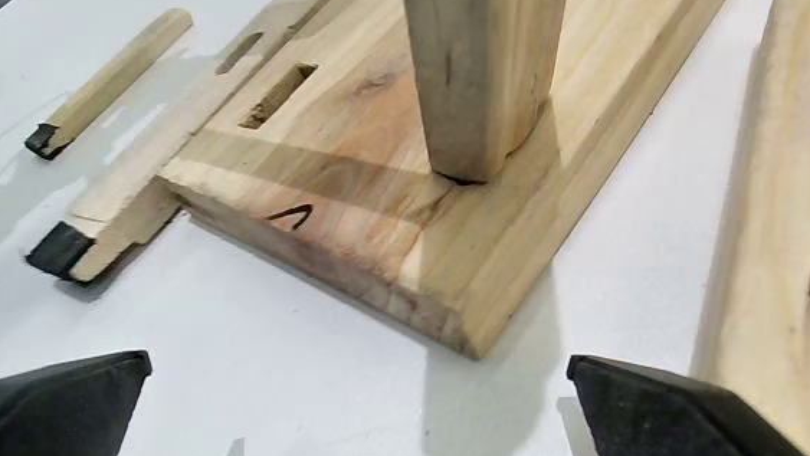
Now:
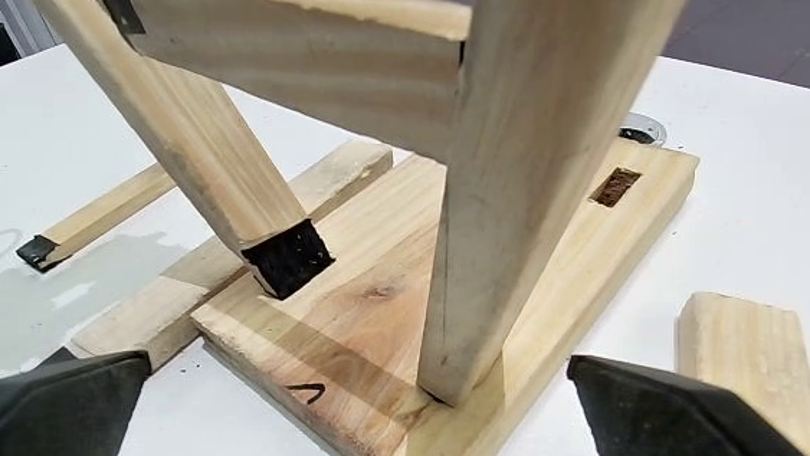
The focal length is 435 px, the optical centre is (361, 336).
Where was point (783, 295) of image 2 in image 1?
out of view
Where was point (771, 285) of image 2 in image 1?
out of view
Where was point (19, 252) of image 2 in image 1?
[27, 144]
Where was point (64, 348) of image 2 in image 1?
[65, 217]
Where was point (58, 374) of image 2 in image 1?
on the gripper
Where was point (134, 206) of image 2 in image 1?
[134, 79]
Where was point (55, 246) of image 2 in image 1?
[55, 129]
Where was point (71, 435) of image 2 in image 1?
on the gripper
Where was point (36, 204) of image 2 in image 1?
[51, 102]
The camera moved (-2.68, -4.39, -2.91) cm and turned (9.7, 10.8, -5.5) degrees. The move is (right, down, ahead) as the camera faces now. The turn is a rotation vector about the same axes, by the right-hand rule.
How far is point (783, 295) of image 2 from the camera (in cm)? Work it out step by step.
In image 1: out of view, so can't triangulate
Depth ≈ 20.1 cm
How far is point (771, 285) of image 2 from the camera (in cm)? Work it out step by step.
In image 1: out of view, so can't triangulate
Depth ≈ 20.5 cm
